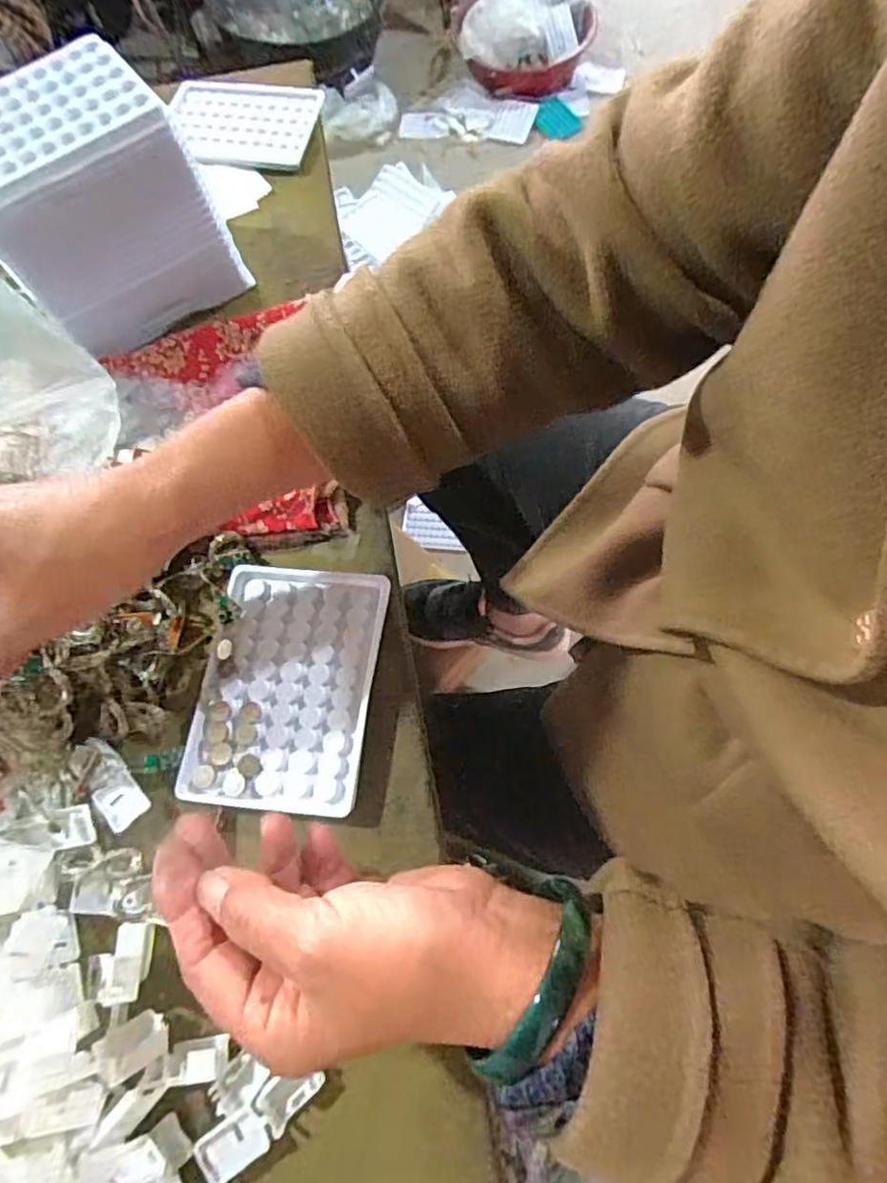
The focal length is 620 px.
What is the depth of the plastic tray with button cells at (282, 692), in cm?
34.5
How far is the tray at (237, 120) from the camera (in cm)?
52.7
